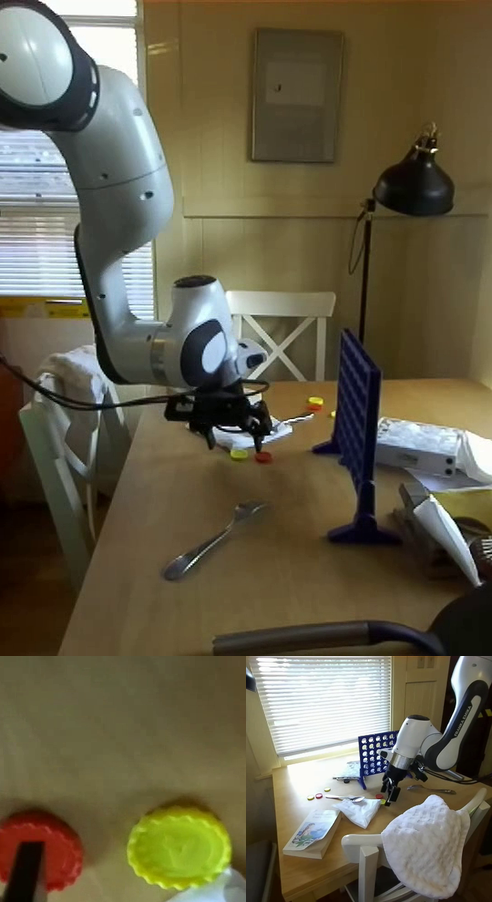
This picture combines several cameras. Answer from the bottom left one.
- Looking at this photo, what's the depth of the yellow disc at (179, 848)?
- 7.1 in
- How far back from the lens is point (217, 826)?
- 6.8 in
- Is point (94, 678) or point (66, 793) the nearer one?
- point (94, 678)
